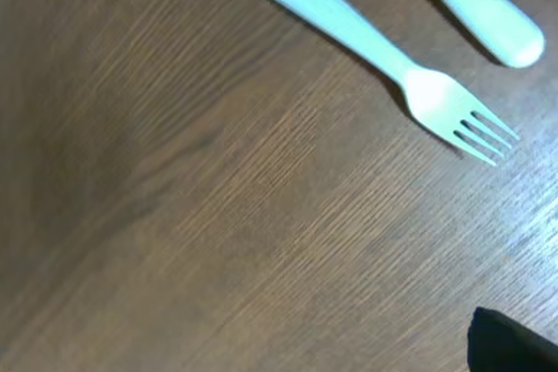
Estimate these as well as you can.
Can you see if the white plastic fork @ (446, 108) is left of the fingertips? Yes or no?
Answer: no
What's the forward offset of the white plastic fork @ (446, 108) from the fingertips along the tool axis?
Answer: Along the tool axis, the white plastic fork @ (446, 108) sits beyond the tool tip by 14.9 cm.
